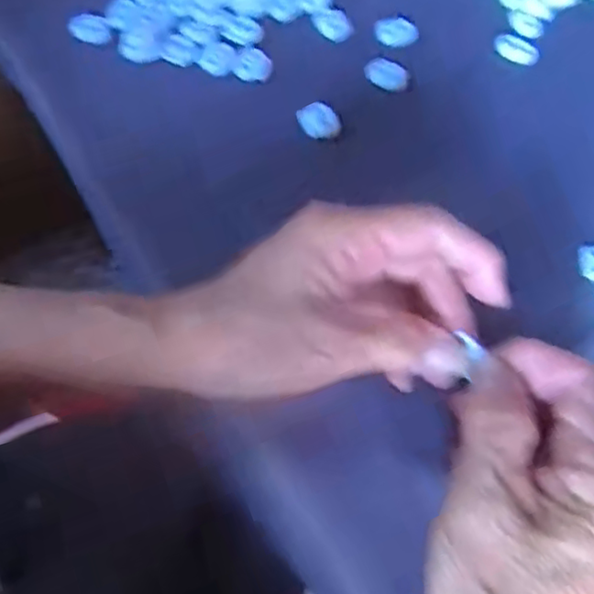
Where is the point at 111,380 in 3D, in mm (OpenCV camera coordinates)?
(-73, 33, 245)

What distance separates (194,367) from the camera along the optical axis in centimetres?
23.0

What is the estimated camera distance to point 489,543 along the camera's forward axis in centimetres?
19.4

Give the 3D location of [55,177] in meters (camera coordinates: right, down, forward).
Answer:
(-0.284, -0.141, 0.729)

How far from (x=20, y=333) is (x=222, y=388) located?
8.7 cm

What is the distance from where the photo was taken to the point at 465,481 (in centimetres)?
20.6

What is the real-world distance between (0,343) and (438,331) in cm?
17.3

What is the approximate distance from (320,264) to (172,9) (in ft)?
0.80

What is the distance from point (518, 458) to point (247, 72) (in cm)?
27.4

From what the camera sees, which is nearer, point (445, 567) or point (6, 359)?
point (445, 567)

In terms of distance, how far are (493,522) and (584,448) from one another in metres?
0.04

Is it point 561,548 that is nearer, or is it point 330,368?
point 561,548

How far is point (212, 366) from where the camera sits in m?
0.23

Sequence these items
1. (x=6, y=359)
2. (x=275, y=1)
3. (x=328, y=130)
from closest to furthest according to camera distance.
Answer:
(x=6, y=359)
(x=328, y=130)
(x=275, y=1)

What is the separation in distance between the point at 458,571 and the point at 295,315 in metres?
0.10

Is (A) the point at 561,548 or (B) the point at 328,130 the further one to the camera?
(B) the point at 328,130

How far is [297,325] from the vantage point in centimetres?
21.9

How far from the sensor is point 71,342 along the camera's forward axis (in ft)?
0.79

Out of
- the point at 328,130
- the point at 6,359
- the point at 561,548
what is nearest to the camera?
the point at 561,548

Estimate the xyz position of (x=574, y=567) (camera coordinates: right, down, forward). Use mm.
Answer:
(82, 80, 183)

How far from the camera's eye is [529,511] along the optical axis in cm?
19.0

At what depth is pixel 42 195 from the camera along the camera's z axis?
29.23 inches

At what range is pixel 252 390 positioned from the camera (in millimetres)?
233
